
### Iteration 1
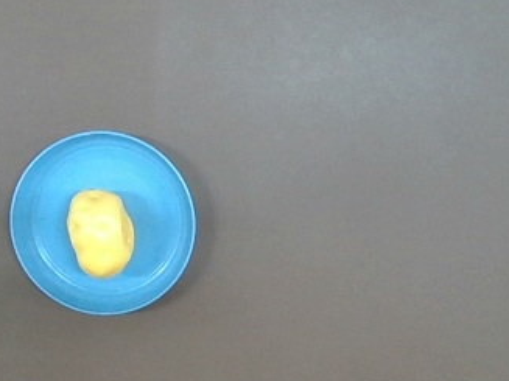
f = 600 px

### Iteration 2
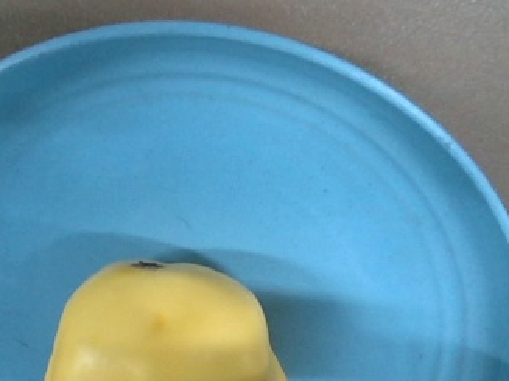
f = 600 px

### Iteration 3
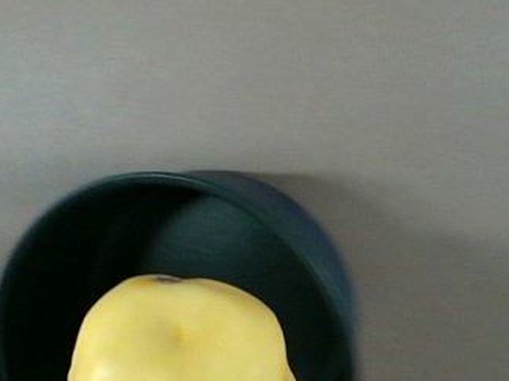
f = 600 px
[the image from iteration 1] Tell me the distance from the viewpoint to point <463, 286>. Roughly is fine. 68cm.
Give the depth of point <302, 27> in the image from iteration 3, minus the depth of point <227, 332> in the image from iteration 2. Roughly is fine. 16cm.
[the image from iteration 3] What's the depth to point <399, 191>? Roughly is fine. 31cm.
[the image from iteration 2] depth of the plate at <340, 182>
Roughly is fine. 17cm.
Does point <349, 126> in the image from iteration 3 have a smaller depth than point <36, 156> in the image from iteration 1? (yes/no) Yes.
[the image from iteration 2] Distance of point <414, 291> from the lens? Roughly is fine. 18cm.
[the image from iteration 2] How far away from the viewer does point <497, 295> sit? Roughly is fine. 17cm.
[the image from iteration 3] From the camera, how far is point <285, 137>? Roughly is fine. 33cm.
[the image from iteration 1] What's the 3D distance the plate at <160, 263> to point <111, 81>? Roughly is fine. 20cm.
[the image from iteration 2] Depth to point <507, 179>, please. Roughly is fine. 18cm.
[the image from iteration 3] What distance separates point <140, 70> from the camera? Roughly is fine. 34cm.
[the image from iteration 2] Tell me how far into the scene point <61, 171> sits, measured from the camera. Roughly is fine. 17cm.
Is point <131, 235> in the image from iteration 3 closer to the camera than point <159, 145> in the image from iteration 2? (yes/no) No.
